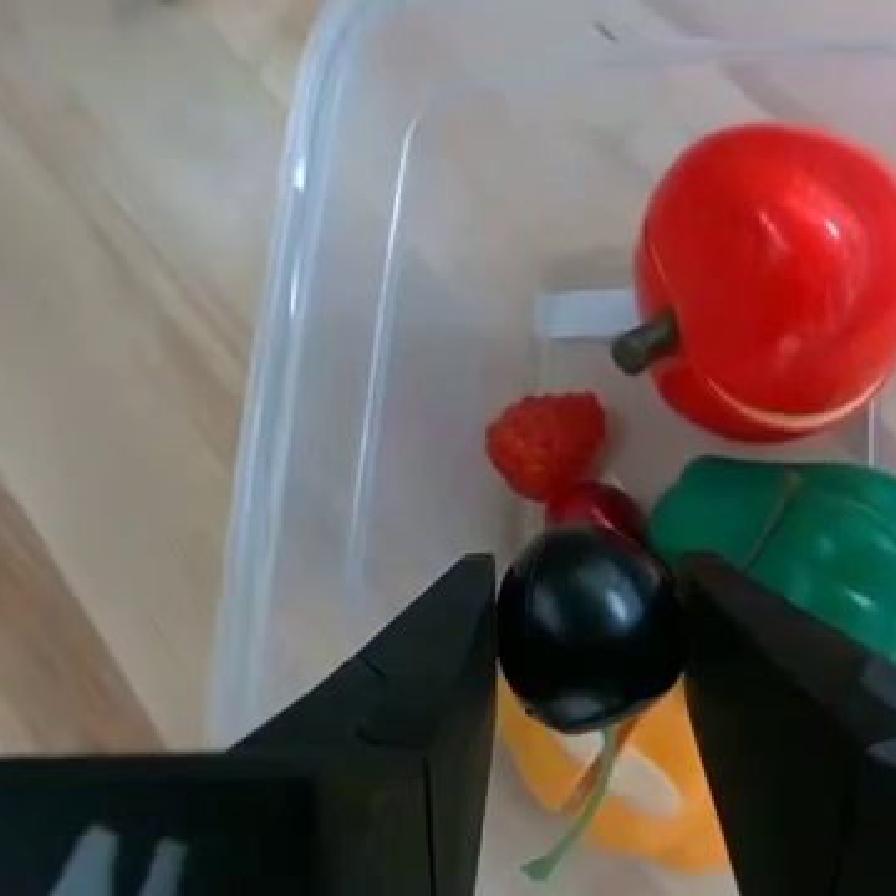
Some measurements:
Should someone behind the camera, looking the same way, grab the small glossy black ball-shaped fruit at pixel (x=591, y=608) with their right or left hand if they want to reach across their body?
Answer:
left
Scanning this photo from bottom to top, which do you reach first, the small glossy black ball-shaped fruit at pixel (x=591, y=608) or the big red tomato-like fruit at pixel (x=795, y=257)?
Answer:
the small glossy black ball-shaped fruit
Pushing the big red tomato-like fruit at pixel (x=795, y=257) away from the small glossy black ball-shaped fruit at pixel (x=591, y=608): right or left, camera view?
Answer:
right
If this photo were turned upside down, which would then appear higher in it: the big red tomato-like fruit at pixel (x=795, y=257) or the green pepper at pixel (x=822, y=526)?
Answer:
the green pepper
